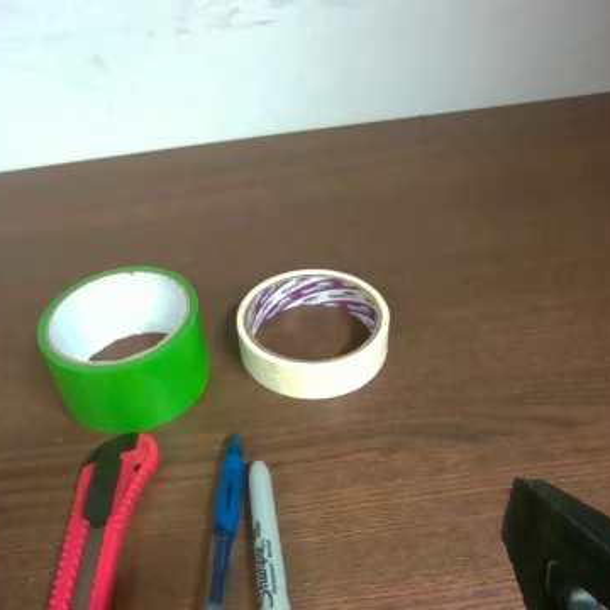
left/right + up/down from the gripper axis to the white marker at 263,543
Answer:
6 millimetres to the right, 122 millimetres down.
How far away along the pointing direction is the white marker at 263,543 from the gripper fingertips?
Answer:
Around 101 millimetres.
